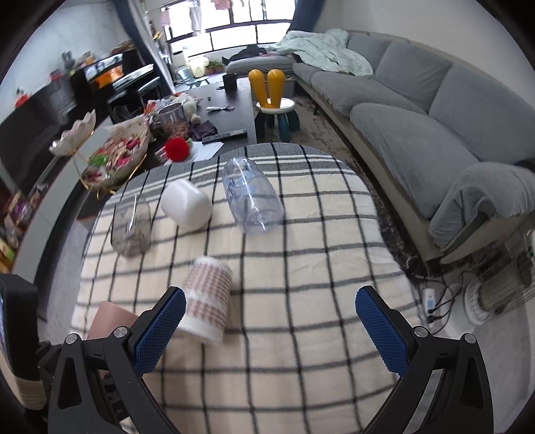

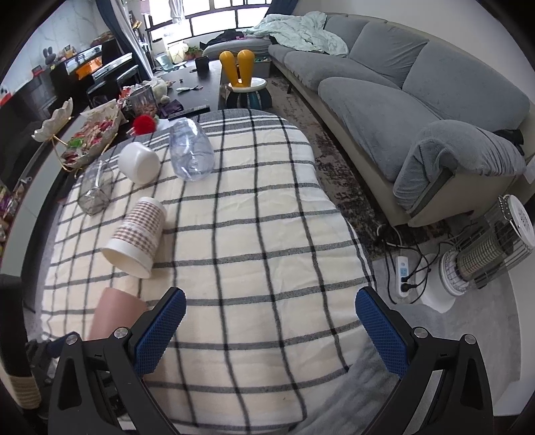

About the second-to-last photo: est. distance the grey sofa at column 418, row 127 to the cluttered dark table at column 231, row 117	33.1 inches
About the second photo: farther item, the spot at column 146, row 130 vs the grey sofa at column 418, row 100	The grey sofa at column 418, row 100
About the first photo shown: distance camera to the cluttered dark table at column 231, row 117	30.2 inches
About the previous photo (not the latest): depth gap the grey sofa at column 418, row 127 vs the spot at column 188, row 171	10.0 inches
